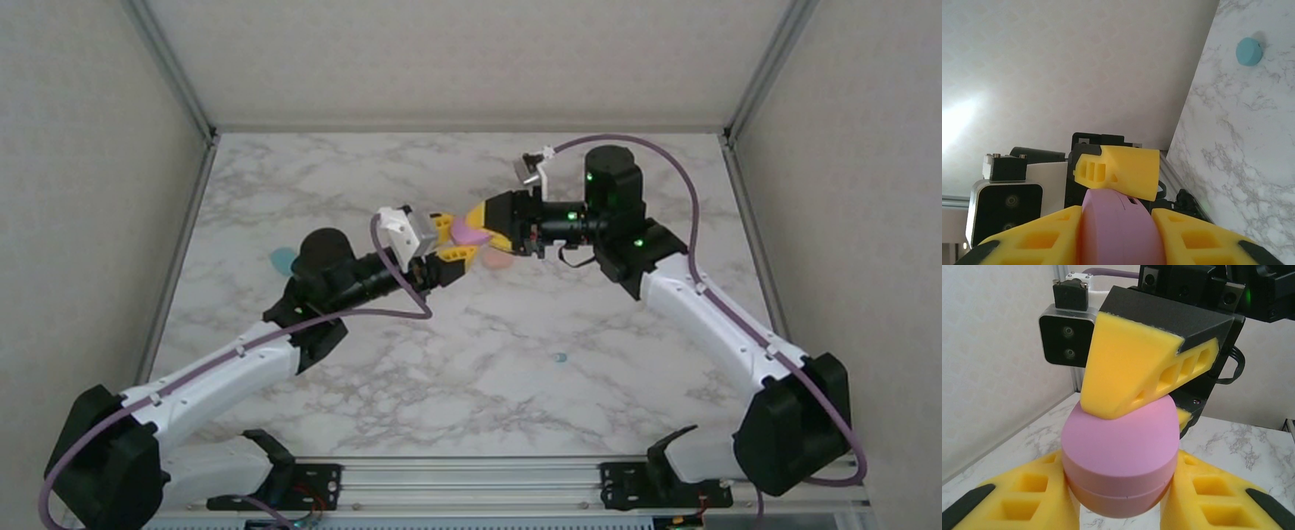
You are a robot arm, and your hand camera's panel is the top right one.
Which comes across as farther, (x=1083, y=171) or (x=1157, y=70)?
(x=1157, y=70)

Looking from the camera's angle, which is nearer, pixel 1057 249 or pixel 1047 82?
pixel 1057 249

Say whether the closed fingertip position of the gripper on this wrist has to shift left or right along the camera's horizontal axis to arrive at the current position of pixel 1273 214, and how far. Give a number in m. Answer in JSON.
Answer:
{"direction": "right", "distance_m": 0.251}

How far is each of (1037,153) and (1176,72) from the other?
1.930ft

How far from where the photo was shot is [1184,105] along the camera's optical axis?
2.219 ft

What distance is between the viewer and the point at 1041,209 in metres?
0.163

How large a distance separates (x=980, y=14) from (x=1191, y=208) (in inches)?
28.29

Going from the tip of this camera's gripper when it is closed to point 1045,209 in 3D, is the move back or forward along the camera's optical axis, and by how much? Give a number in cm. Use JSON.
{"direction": "forward", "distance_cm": 7.3}

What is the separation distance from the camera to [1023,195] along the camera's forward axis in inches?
5.78

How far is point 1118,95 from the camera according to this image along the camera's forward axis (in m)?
0.693

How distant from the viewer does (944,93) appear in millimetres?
594

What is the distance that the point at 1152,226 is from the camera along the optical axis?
0.249 ft

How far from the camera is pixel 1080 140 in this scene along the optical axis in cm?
18.1

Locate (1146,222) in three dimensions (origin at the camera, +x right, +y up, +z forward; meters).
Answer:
(0.010, -0.031, 0.077)

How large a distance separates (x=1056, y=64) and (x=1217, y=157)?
49.2 cm

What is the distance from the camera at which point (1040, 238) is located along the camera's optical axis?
2.82 inches

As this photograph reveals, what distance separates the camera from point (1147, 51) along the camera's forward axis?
0.660 meters

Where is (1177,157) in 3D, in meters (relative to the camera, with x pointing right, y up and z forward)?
(0.181, -0.074, 0.671)

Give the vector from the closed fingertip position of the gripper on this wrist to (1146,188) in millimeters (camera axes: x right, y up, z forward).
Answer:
(13, 9, 12)

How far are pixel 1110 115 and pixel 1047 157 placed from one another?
1.606ft

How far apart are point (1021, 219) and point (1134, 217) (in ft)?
0.339

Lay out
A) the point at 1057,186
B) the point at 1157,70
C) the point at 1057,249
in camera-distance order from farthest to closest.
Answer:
the point at 1157,70
the point at 1057,186
the point at 1057,249

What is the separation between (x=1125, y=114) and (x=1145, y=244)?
66.1cm

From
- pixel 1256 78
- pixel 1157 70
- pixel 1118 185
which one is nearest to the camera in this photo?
pixel 1118 185

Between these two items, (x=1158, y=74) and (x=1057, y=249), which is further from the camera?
(x=1158, y=74)

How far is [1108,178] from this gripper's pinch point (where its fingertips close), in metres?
0.023

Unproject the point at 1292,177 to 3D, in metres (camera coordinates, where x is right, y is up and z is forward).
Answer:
(0.266, -0.066, 0.330)
